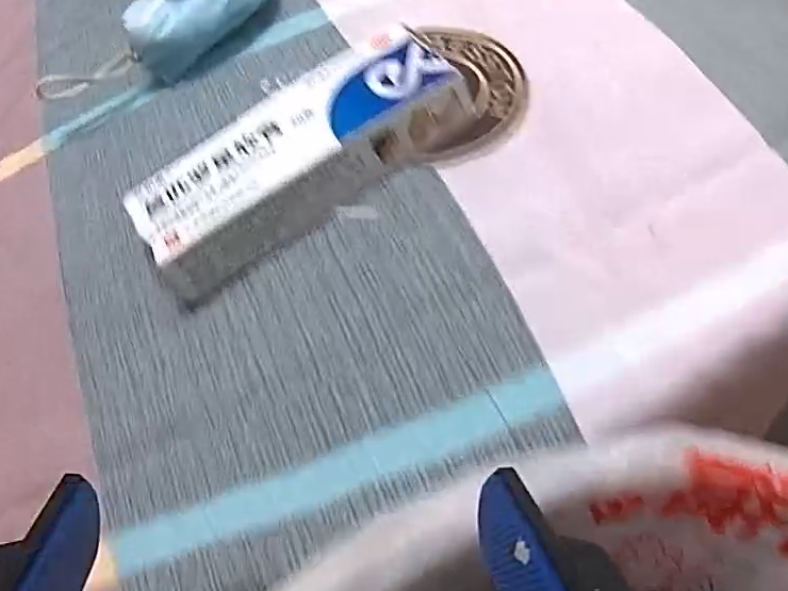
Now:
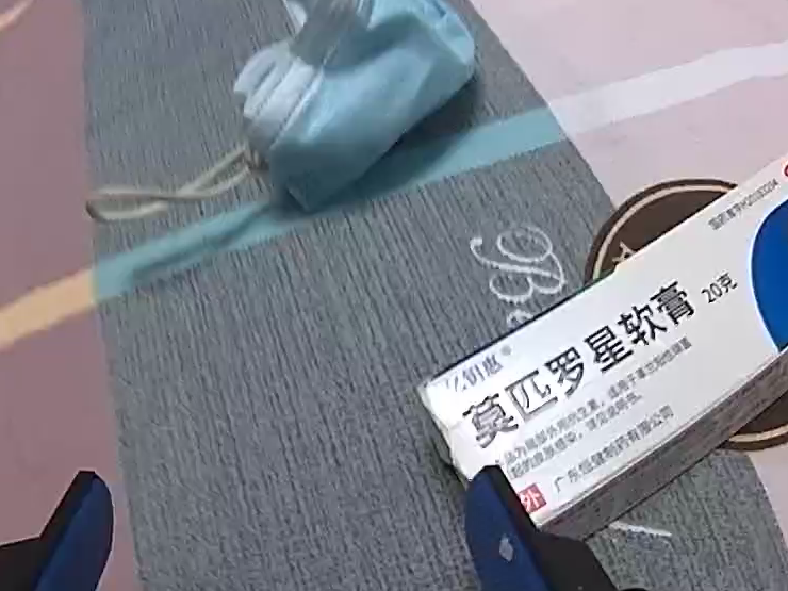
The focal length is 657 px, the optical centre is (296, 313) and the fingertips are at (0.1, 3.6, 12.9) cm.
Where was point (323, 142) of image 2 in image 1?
[169, 38]
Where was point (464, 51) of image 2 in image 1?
out of view
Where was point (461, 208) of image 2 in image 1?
[257, 66]
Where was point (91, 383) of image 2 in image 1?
[40, 198]
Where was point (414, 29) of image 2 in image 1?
out of view
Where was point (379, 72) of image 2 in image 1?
out of view
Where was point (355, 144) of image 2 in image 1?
[188, 37]
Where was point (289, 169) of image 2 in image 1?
[152, 57]
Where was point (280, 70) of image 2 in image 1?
[148, 4]
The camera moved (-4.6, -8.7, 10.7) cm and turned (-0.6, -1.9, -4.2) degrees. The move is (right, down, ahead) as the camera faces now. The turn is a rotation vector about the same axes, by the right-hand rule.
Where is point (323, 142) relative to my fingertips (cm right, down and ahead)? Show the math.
Match in image 1: (169, 38)
Lens distortion: too large to triangulate
Estimated depth: about 17.5 cm
Right of the camera = (x - centre x) * depth / focal length = (323 - 296) * 17.5 / 657 = 0.7 cm
Down from the camera = (y - centre y) * depth / focal length = (142 - 313) * 17.5 / 657 = -4.6 cm
Offset = (right, down, depth) - fingertips = (0.7, -4.6, 17.5) - (0.1, 3.6, 12.9) = (0.6, -8.2, 4.6) cm
Between the fingers? no
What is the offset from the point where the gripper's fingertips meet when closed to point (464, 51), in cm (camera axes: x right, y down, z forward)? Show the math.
Match in image 1: out of view, so can't triangulate
Estimated depth: about 18.1 cm
Right of the camera: about 5.0 cm
Down from the camera: about -7.8 cm
Offset = (right, down, depth) - fingertips = (5.0, -7.8, 18.1) - (0.1, 3.6, 12.9) = (4.9, -11.4, 5.2) cm
Between the fingers? no
